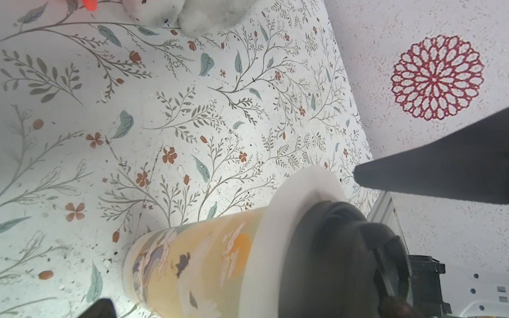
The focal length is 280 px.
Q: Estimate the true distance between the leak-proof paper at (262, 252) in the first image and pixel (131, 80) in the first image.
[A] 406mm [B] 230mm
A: B
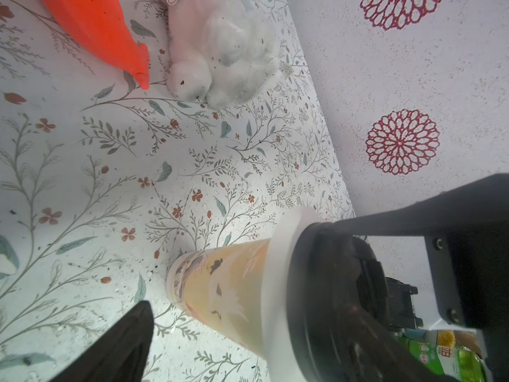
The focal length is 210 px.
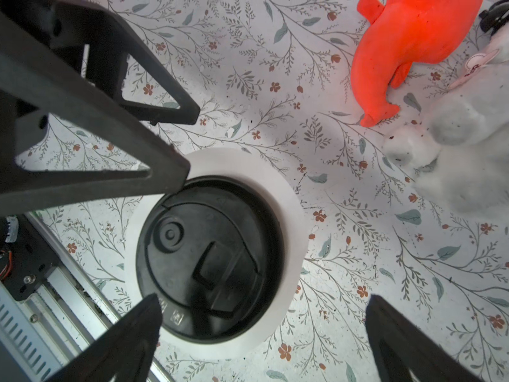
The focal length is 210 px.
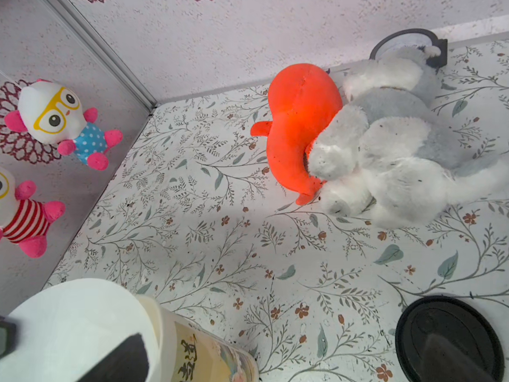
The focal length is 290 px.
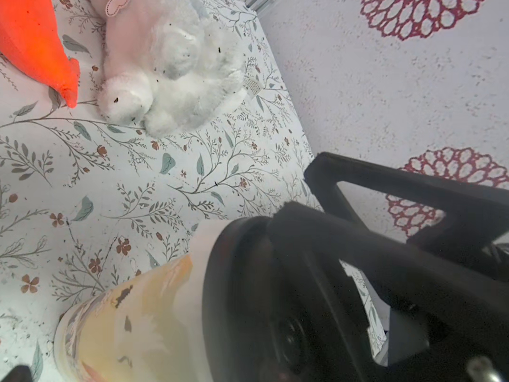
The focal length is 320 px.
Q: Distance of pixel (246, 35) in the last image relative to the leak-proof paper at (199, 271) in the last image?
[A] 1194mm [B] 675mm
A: B
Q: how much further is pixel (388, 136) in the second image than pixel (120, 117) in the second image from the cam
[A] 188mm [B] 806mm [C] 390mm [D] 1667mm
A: C
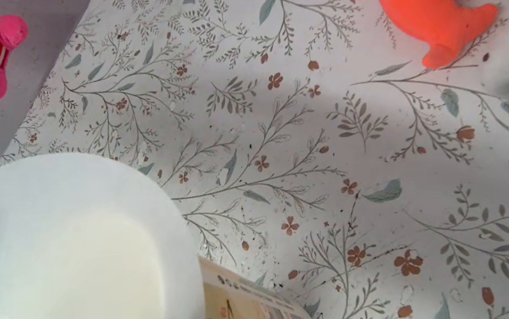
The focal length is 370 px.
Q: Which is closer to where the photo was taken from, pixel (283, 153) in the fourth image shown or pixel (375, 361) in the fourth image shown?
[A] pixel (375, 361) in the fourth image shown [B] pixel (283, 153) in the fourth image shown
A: A
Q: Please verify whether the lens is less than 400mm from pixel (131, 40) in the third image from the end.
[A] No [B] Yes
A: A
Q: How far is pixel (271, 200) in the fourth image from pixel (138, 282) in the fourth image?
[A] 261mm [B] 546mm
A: A
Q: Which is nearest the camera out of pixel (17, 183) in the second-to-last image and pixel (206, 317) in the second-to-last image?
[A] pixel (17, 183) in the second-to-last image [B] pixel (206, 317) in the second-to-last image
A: B
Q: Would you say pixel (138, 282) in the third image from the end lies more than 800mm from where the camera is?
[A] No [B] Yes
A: A
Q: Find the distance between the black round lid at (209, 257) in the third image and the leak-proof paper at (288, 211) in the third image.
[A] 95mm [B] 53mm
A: B
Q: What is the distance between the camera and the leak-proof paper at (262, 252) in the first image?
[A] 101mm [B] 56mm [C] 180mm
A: A
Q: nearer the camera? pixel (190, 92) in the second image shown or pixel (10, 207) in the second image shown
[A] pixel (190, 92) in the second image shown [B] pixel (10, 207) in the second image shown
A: B
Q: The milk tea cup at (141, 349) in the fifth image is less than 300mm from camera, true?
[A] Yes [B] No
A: A
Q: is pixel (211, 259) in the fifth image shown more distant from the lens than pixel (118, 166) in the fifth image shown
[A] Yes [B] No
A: B
